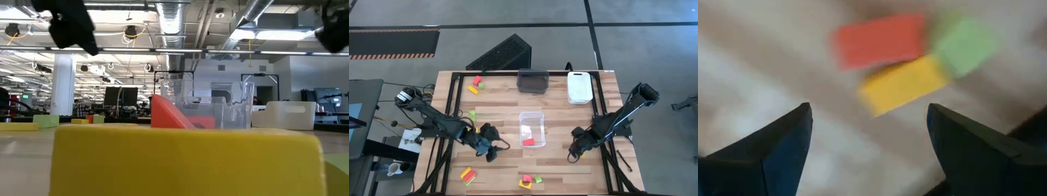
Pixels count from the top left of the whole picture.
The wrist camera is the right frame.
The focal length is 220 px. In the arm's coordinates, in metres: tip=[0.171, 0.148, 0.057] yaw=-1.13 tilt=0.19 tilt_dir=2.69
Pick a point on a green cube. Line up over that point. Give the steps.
Green cube: pixel (964, 44)
Where the gripper would land: (876, 68)
Offset right in the picture ≈ 0.061 m
Offset up in the picture ≈ 0.014 m
Picture right, in the arm's axes = (cos(yaw), sin(yaw)) = (cos(-1.13), sin(-1.13)) = (0.427, -0.904)
Picture up, in the arm's axes = (-sin(yaw), cos(yaw)) = (0.904, 0.427)
Move = offset right × picture right + offset up × picture up = 0.061 × (0.427, -0.904) + 0.014 × (0.904, 0.427) = (0.039, -0.049) m
Target = tip + move = (0.171, 0.148) + (0.039, -0.049) = (0.210, 0.099) m
Length of the move = √(0.039² + (-0.049)²) = 0.063 m
Lined up to begin with (within 0.02 m)? 0.063 ≥ 0.02, so no
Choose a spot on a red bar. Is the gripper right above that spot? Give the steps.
Red bar: pixel (881, 38)
Where the gripper would land: (876, 68)
Offset right in the picture ≈ 0.001 m
Offset up in the picture ≈ 0.022 m
Picture right, in the arm's axes = (cos(yaw), sin(yaw)) = (cos(-1.13), sin(-1.13)) = (0.427, -0.904)
Picture up, in the arm's axes = (-sin(yaw), cos(yaw)) = (0.904, 0.427)
Move = offset right × picture right + offset up × picture up = 0.001 × (0.427, -0.904) + 0.022 × (0.904, 0.427) = (0.020, 0.008) m
Target = tip + move = (0.171, 0.148) + (0.020, 0.008) = (0.191, 0.156) m
Length of the move = √(0.020² + 0.008²) = 0.022 m
Lined up (within 0.02 m)? 0.022 ≥ 0.02, so no
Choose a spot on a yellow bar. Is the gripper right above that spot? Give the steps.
Yellow bar: pixel (903, 83)
Where the gripper would land: (876, 68)
Offset right in the picture ≈ 0.020 m
Offset up in the picture ≈ -0.012 m
Picture right, in the arm's axes = (cos(yaw), sin(yaw)) = (cos(-1.13), sin(-1.13)) = (0.427, -0.904)
Picture up, in the arm's axes = (-sin(yaw), cos(yaw)) = (0.904, 0.427)
Move = offset right × picture right + offset up × picture up = 0.020 × (0.427, -0.904) + (-0.012) × (0.904, 0.427) = (-0.002, -0.023) m
Target = tip + move = (0.171, 0.148) + (-0.002, -0.023) = (0.169, 0.125) m
Length of the move = √((-0.002)² + (-0.023)²) = 0.023 m
Lined up (within 0.02 m)? 0.023 ≥ 0.02, so no
